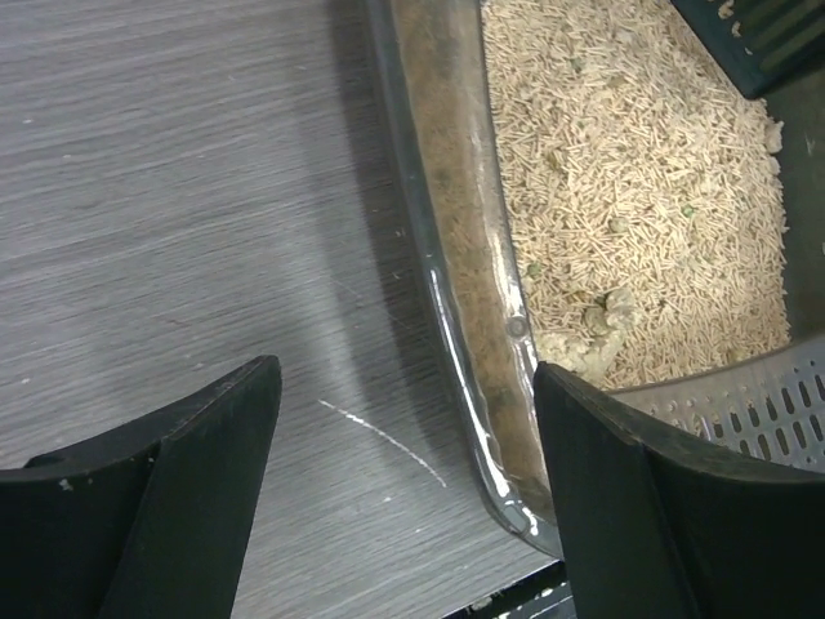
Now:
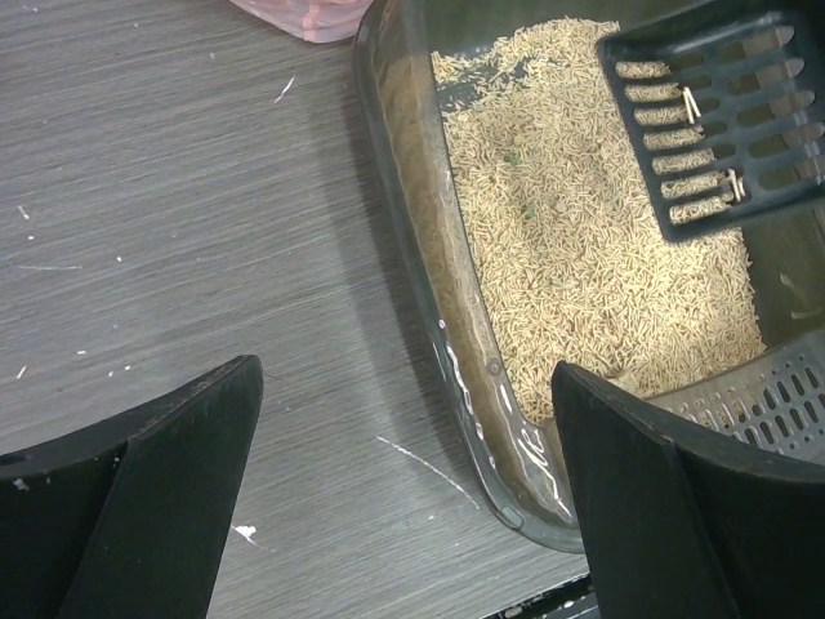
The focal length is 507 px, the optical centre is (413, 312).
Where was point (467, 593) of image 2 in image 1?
[429, 588]
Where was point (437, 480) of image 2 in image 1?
[396, 453]
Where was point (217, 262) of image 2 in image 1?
[95, 163]
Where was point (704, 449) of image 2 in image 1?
on the gripper
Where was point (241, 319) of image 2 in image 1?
[132, 243]
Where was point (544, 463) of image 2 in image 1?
hidden
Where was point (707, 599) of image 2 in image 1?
on the gripper
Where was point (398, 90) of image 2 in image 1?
out of view
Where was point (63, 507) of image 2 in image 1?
on the gripper
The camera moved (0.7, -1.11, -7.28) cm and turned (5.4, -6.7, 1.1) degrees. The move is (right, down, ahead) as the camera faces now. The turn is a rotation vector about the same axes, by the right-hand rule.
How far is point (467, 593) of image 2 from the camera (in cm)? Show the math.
Same point in image 1: (429, 588)
Lens distortion: small
Corrected for the turn = (429, 588) rotated by (-5.4, 6.7, -1.1) degrees = (498, 656)
Disparity in y = 656 - 593 = 63 px
Pixels from centre = 656 - 312 = 344 px
Depth = (focal length * move down - pixels from centre * move ahead) / disparity = (507 * (-1.11) - 344 * (-7.28)) / 63 = (-562.77 - (-2504.32)) / 63 = 1941.55 / 63 = 30.8 cm
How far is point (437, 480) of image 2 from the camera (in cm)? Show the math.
Same point in image 1: (396, 453)
Lens distortion: small
Corrected for the turn = (396, 453) rotated by (-5.4, 6.7, -1.1) degrees = (459, 506)
Disparity in y = 506 - 480 = 26 px
Pixels from centre = 506 - 312 = 194 px
Depth = (focal length * move down - pixels from centre * move ahead) / disparity = (507 * (-1.11) - 194 * (-7.28)) / 26 = (-562.77 - (-1412.32)) / 26 = 849.55 / 26 = 32.7 cm
